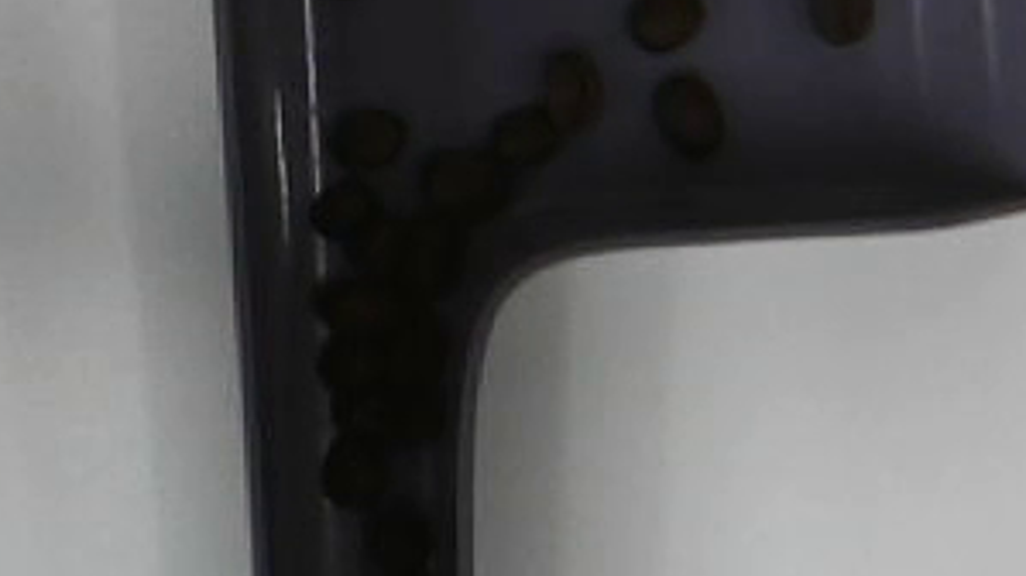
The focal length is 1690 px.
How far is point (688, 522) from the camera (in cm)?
24.8
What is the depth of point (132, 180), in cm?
22.3
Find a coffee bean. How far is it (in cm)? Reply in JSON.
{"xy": [684, 108], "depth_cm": 22.3}
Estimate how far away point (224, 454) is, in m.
0.238
